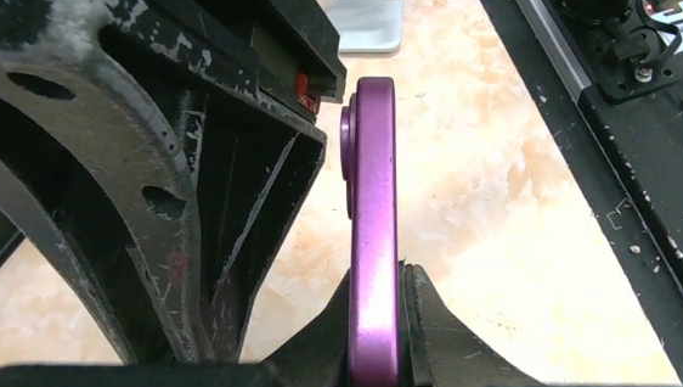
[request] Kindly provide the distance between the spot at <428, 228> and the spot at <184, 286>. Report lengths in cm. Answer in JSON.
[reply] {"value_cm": 28.1}
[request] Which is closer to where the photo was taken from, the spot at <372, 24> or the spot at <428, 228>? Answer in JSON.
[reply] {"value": "spot at <428, 228>"}
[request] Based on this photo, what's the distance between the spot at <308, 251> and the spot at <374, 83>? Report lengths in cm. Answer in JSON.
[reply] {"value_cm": 28.7}
